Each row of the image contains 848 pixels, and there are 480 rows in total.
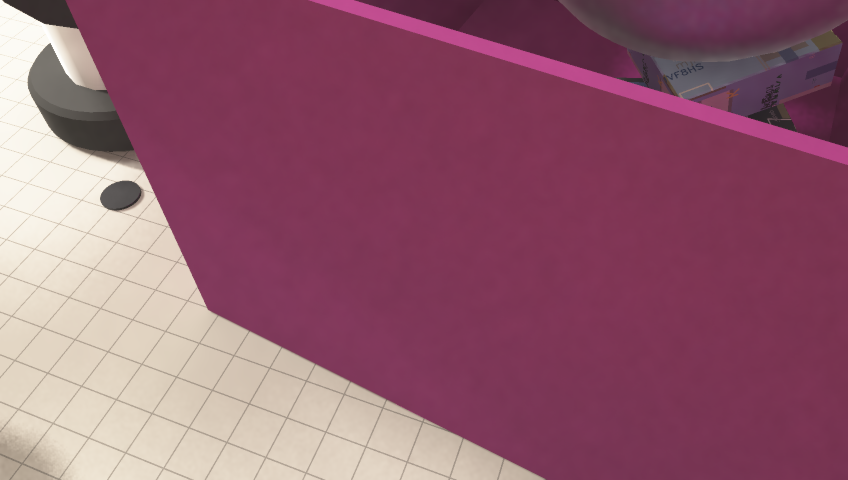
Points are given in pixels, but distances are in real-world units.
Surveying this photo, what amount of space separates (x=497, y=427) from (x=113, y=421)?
193 millimetres

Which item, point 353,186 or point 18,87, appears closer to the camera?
point 353,186

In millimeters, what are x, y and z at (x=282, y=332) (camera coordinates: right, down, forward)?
(-74, 48, 339)

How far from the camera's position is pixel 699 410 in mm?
212

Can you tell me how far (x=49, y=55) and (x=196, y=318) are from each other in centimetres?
24.5

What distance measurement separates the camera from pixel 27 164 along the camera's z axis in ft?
1.459

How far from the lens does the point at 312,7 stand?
0.556 ft

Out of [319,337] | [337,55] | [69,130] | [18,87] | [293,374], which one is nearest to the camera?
[337,55]

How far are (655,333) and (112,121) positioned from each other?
0.375m

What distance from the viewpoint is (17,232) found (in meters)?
0.406

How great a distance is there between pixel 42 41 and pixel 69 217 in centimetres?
21.2

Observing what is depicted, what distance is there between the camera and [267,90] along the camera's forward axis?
0.203 meters

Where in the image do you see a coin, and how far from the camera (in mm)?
[120,195], 424 mm

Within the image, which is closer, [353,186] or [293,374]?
[353,186]

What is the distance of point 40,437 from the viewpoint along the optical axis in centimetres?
32.3

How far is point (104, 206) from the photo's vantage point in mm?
419

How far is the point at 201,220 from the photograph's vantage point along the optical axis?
291 millimetres

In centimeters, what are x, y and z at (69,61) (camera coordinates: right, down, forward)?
(-23.3, -11.7, 42.8)
